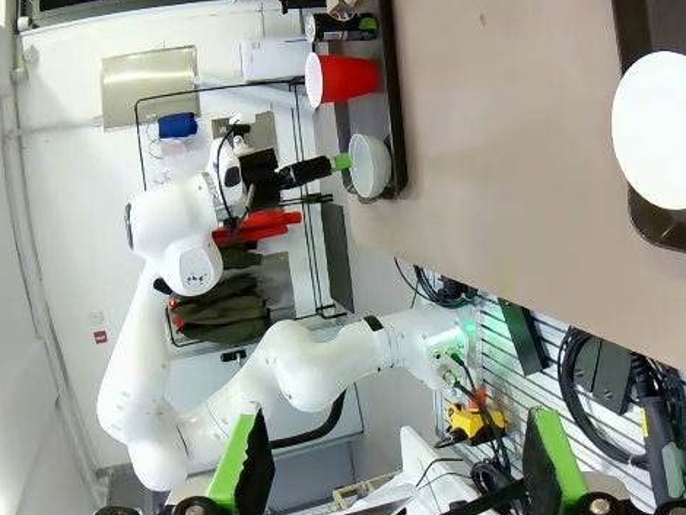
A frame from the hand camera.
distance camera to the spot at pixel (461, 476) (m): 1.09
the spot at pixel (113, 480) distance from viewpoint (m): 4.42
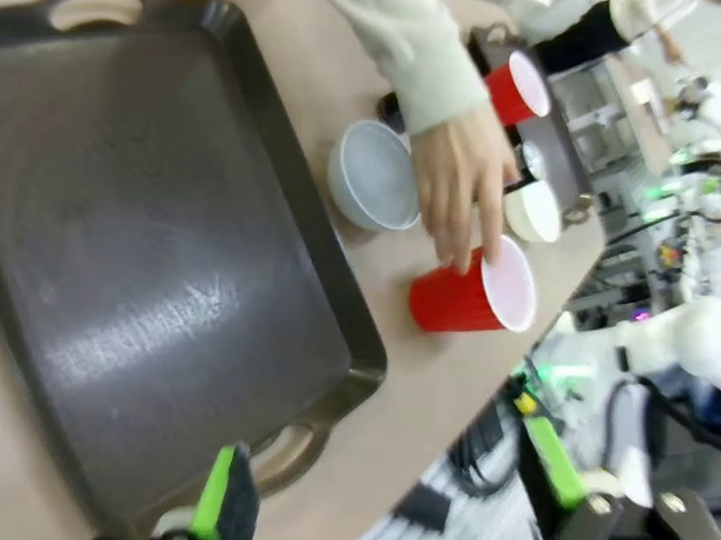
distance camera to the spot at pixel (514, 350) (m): 0.67
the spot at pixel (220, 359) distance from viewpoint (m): 0.38
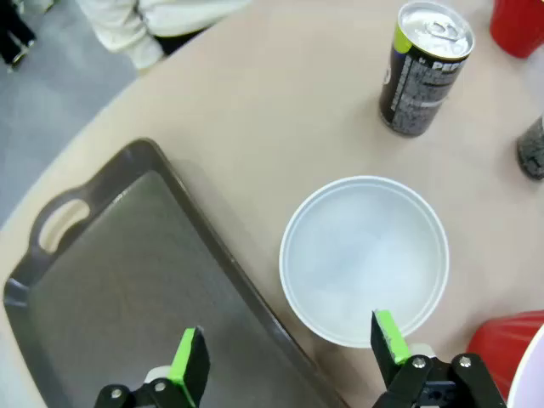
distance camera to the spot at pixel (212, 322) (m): 0.23
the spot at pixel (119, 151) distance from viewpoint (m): 0.24
